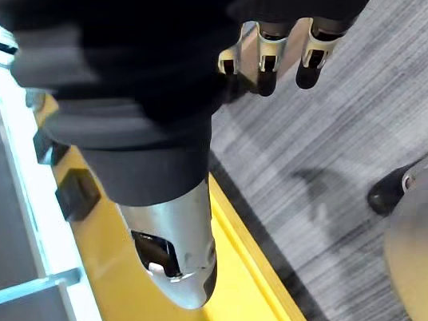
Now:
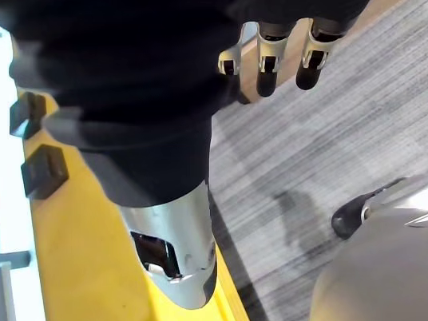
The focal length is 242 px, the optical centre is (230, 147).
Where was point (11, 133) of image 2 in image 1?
[39, 162]
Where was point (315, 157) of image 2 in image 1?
[340, 136]
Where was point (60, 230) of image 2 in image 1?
[103, 247]
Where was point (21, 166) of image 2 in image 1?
[55, 192]
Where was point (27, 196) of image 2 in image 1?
[66, 219]
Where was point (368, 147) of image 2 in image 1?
[396, 116]
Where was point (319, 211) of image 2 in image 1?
[354, 190]
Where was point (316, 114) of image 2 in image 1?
[334, 91]
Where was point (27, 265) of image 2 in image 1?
[78, 281]
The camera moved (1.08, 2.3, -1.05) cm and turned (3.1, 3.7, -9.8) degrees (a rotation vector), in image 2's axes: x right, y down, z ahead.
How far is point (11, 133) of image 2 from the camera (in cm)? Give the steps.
In image 1: (39, 162)
Lens distortion: small
Without the rotation = (39, 162) rotated by (-3.1, -3.7, 9.8) degrees = (11, 140)
Disparity in y = 140 - 133 = 7 px, too small to triangulate
Depth: about 73.0 cm
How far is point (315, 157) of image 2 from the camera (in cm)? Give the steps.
In image 1: (340, 136)
Lens distortion: small
Without the rotation = (340, 136) rotated by (-3.1, -3.7, 9.8) degrees = (321, 166)
Disparity in y = 166 - 157 = 9 px, too small to triangulate
Depth: about 62.1 cm
